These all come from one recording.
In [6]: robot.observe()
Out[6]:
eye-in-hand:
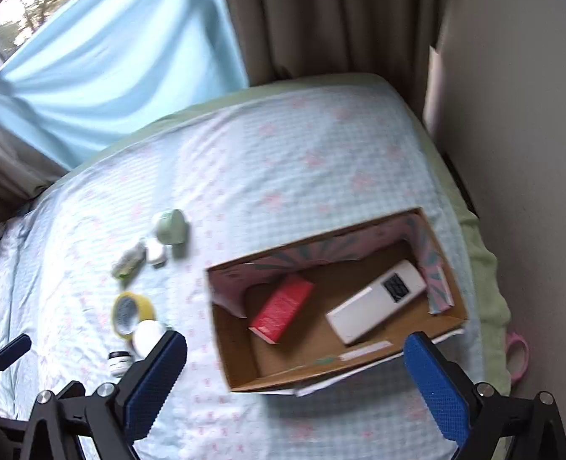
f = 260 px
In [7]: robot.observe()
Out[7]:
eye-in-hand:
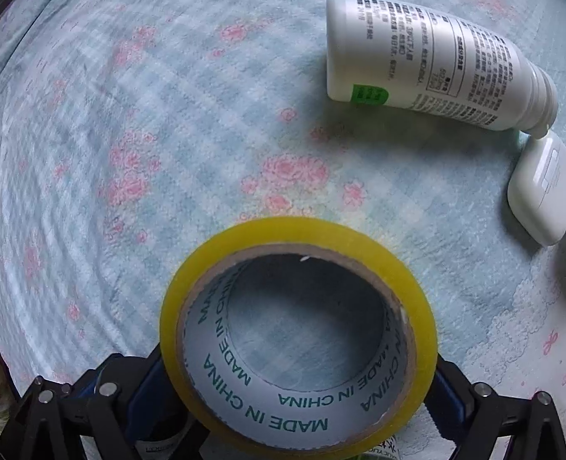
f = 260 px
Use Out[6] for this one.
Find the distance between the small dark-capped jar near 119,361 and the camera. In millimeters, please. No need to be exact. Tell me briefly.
Depth: 376 millimeters.
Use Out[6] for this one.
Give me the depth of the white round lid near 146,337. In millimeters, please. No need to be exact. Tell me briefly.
381 millimeters from the camera.
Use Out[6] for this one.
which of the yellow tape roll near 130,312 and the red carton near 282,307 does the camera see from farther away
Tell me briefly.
Farther: the yellow tape roll
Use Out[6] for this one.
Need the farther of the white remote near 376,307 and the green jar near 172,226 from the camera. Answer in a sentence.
The green jar is further.
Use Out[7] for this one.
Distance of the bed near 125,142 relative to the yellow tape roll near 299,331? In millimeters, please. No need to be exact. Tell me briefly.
Looks like 137 millimeters.
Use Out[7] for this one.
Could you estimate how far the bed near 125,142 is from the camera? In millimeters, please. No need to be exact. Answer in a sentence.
Its depth is about 120 millimeters.
